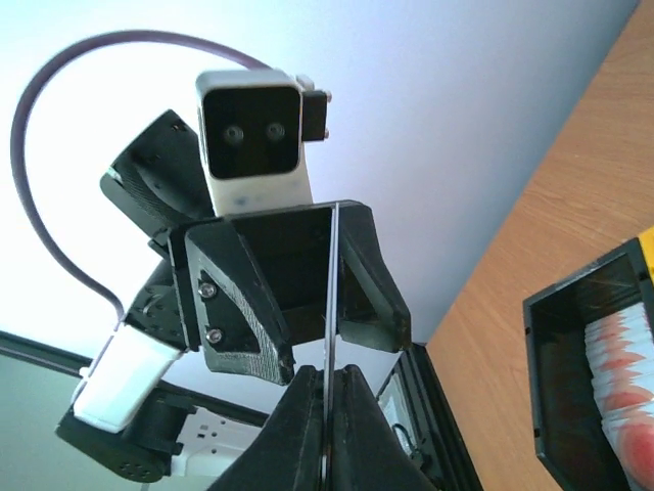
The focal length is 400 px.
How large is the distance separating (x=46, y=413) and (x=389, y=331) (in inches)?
39.97

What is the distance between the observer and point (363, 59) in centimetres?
60.3

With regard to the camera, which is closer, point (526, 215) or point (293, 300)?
point (293, 300)

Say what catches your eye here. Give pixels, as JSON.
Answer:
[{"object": "thin card", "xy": [332, 297]}]

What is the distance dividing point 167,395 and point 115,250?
1.078 ft

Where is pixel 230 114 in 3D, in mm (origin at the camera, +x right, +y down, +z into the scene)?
(-39, -52, 161)

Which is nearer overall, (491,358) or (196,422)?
(196,422)

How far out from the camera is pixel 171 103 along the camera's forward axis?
601 millimetres

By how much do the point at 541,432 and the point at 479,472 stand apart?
19.3cm

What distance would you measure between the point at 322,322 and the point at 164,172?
128mm

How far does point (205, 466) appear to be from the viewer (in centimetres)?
44.3

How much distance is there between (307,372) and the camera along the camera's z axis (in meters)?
0.086

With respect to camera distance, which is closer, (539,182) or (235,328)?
(235,328)

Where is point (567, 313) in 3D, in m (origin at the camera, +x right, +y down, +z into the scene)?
(0.227, 0.066, 0.374)

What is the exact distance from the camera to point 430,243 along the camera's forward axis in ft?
2.329

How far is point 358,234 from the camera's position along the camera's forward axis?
0.170 metres

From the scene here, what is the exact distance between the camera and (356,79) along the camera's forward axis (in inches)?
24.11

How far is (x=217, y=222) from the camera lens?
0.172m
